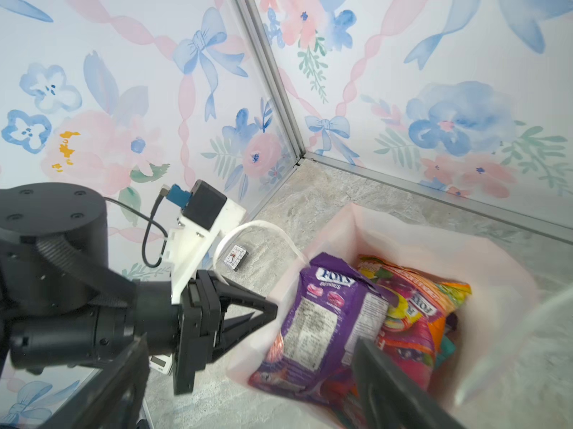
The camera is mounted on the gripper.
Can you confirm the purple snack packet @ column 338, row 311 lies to the right of the end effector? Reply YES or NO.
Answer:
YES
how far do the fingers have to go forward to get to the purple snack packet
Answer:
11.2 cm
